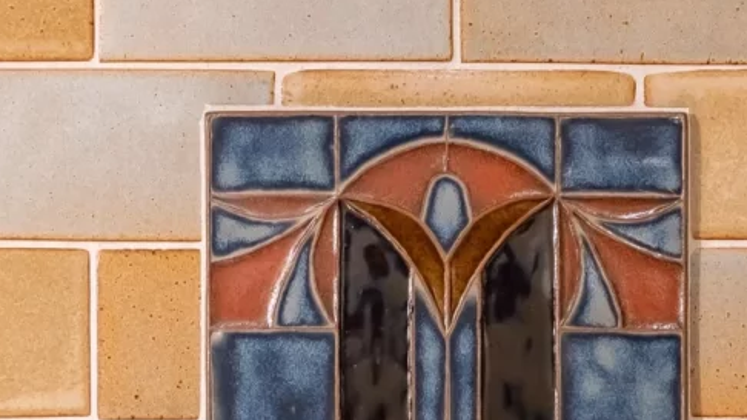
Input: Depth estimate for the decorative tile panel seen at column 443, row 348, please. Measure in centimetres. A rough figure will do. Say it as you would aloud.
Output: fifty-two centimetres
